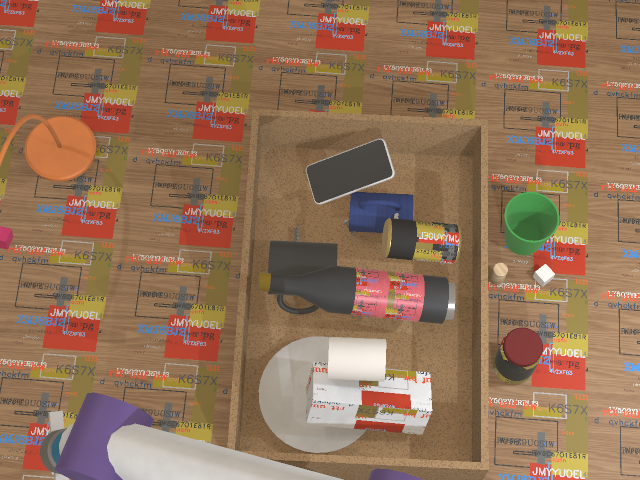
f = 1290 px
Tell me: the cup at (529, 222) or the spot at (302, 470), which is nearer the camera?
The spot at (302, 470).
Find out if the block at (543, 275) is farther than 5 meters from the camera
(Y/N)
N.
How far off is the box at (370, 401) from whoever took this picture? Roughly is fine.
2.0 meters.
